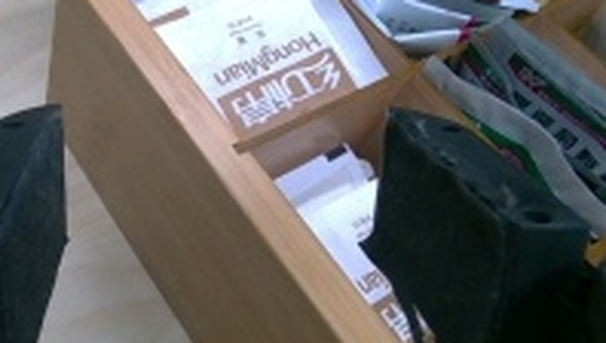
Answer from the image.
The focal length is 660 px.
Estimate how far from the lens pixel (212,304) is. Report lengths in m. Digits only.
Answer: 0.194
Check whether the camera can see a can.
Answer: No
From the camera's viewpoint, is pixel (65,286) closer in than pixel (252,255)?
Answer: No
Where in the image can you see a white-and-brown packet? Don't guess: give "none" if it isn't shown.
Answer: (255,47)
